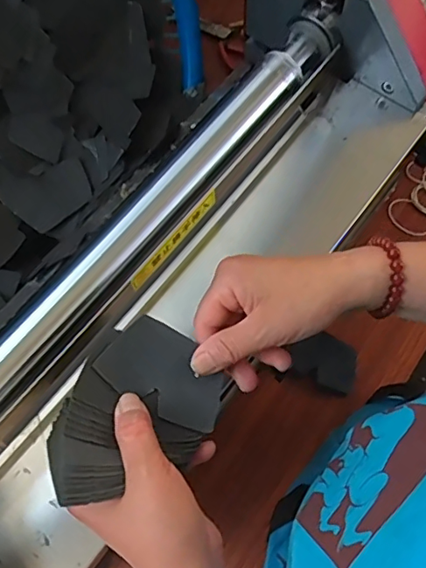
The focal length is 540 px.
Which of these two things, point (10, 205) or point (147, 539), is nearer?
point (147, 539)

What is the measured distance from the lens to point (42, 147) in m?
0.583

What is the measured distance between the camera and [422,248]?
36.1 cm

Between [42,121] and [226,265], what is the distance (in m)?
0.335

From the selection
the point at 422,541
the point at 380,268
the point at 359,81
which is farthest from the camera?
the point at 359,81

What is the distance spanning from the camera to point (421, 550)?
0.199m

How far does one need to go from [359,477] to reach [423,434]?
0.048m

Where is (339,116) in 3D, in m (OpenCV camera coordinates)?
(0.119, -0.157, 0.510)

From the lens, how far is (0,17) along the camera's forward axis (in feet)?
1.806

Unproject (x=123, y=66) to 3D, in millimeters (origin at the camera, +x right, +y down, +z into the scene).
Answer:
(-96, -235, 605)

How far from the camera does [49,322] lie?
0.416 metres

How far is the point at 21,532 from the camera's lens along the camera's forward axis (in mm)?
376

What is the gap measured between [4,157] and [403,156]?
1.302 feet

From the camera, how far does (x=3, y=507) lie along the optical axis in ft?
1.256

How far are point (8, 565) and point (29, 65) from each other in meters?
0.459

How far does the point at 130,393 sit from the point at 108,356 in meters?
0.028

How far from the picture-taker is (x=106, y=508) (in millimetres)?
305

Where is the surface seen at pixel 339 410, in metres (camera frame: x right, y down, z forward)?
(0.140, 0.139, 0.590)

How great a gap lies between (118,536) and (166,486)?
38mm

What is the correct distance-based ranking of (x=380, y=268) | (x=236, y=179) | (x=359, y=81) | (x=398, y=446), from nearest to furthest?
(x=398, y=446) → (x=380, y=268) → (x=236, y=179) → (x=359, y=81)

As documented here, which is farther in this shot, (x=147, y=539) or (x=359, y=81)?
(x=359, y=81)

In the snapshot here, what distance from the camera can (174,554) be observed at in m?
0.292

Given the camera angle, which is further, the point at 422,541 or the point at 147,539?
the point at 147,539
